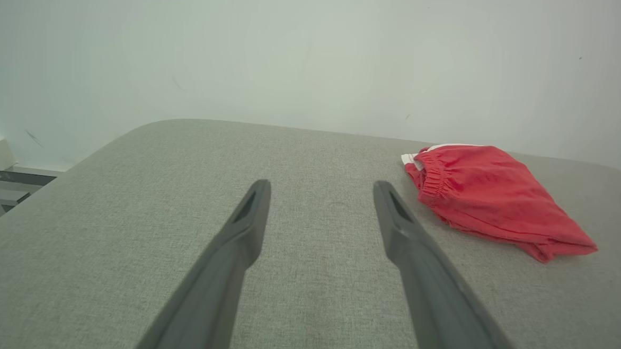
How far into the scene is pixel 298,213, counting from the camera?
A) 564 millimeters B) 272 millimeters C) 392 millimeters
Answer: B
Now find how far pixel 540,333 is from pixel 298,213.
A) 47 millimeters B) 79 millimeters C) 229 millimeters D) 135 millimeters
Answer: C
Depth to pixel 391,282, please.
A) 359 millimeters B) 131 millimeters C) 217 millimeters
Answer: C
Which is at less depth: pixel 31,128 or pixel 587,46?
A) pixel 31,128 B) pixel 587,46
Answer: B
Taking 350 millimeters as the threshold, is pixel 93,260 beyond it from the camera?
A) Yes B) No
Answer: B
